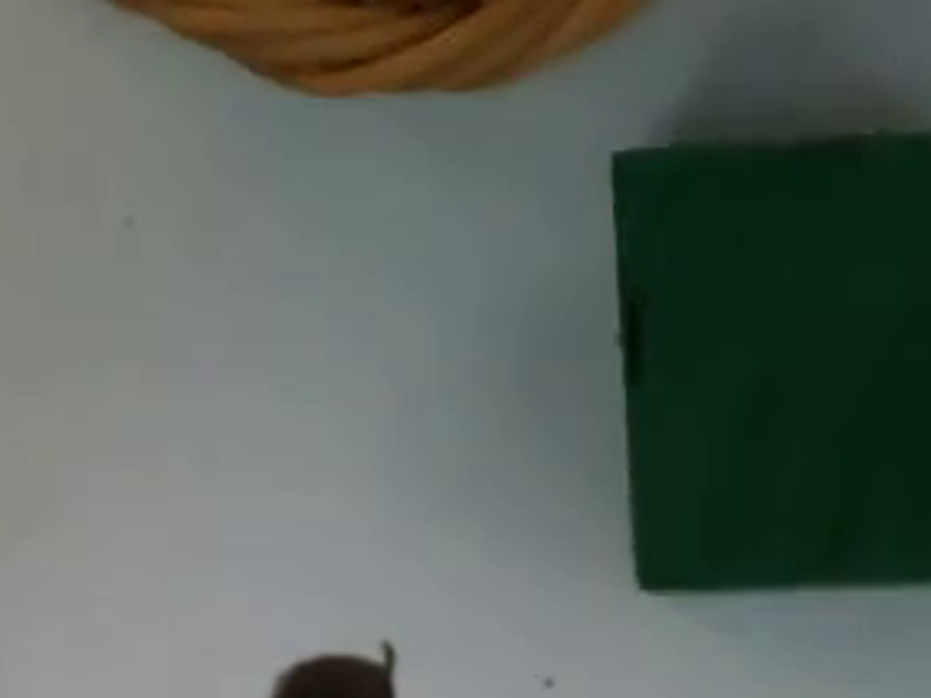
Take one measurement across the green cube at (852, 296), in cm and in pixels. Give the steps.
Actual size ≈ 4.8 cm
Edge pixels: (843, 140), (870, 582)
Size in the image = sqrt((870 - 843)^2 + (582 - 140)^2) = 443 px
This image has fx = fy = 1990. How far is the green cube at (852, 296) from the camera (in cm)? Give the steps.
Distance from the camera = focal length * actual size / size in the image = 1990 * 4.8 / 443 = 21.6 cm
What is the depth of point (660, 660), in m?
0.259
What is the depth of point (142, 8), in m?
0.215
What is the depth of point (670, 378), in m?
0.216
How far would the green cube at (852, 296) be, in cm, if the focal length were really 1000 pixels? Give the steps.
Distance from the camera = focal length * actual size / size in the image = 1000 * 4.8 / 443 = 10.8 cm
